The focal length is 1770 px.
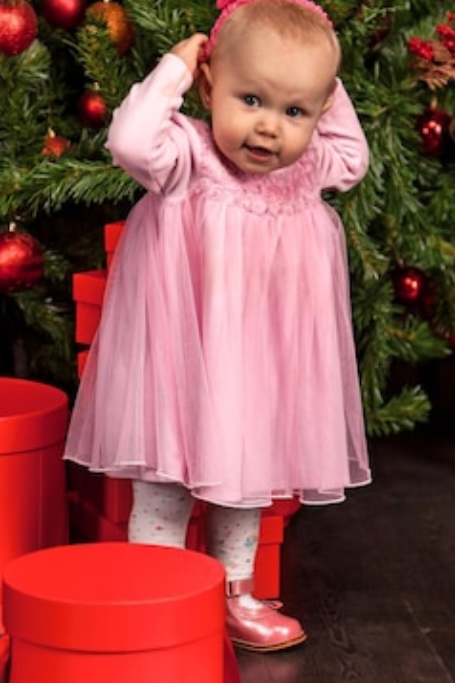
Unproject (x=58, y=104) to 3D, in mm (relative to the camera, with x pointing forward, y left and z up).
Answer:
(3267, 313, 439)

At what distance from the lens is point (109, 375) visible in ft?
7.82

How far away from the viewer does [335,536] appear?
3029mm

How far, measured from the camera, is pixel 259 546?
2669mm

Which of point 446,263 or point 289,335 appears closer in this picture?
point 289,335

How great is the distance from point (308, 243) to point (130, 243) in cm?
24

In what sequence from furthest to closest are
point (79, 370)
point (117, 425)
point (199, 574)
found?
point (79, 370) → point (117, 425) → point (199, 574)

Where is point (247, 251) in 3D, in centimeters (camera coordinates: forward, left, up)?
(235, -3, 12)

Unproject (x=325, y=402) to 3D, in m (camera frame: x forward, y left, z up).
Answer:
(2.42, -0.13, -0.08)

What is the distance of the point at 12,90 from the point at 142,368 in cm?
86

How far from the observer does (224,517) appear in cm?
250

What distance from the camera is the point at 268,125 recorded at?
226cm

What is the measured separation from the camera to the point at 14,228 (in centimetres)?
304

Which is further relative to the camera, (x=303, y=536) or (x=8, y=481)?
(x=303, y=536)

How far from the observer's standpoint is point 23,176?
117 inches

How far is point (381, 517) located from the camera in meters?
3.15

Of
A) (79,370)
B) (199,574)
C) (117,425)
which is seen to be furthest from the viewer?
(79,370)

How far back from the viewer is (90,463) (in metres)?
2.40

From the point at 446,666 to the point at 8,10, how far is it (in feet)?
4.13

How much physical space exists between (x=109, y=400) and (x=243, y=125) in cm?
41

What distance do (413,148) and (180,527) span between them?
1.11 metres

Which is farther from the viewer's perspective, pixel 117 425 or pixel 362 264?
pixel 362 264

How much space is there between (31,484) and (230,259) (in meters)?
0.47
